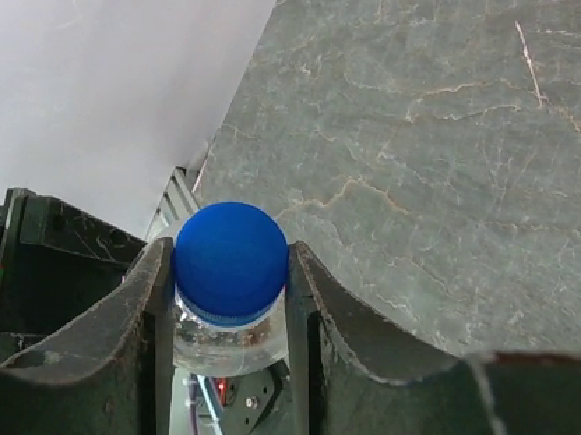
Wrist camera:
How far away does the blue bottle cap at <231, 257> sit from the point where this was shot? It's 0.135 m away.
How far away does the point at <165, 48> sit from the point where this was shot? It's 0.697 m away.
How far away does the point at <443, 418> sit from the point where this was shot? It's 0.050 m away.
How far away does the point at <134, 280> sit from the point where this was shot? It's 0.112 m away.
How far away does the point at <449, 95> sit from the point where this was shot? It's 0.406 m away.
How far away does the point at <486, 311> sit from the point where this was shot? It's 0.352 m away.
